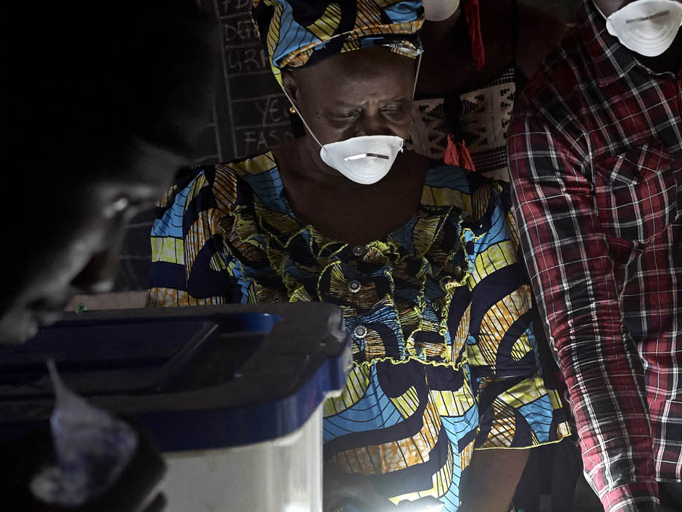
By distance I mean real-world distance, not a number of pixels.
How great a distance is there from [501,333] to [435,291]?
0.33 feet

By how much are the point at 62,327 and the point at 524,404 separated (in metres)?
0.68

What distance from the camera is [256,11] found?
163 cm

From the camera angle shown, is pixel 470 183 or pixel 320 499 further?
pixel 470 183

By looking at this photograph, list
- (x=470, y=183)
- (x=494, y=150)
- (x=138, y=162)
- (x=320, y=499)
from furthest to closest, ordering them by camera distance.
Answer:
(x=494, y=150) → (x=470, y=183) → (x=320, y=499) → (x=138, y=162)

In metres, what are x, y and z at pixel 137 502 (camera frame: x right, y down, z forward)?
(-0.11, 0.14, 0.65)

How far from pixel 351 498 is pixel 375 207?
1.46 ft

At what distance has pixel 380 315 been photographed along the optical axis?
1.47 meters

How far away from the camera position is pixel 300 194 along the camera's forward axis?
159cm

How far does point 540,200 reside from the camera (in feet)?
5.33

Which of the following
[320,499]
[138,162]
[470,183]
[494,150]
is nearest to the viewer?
[138,162]

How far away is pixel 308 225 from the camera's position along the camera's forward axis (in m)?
1.56

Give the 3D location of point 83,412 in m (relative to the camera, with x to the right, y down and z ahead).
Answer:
(-0.14, 0.09, 0.67)

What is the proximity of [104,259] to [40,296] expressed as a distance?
0.05 m

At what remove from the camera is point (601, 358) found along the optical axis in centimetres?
154

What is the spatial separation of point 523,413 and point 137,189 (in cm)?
91

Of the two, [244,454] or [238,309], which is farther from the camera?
[238,309]

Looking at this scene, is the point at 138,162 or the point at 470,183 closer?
the point at 138,162

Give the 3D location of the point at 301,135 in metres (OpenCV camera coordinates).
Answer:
(-0.05, -0.17, 1.64)

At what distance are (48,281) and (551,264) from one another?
40.4 inches

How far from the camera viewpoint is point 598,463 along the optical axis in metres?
1.48

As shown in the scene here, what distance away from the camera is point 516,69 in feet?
6.48

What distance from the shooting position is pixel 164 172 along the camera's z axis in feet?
2.28
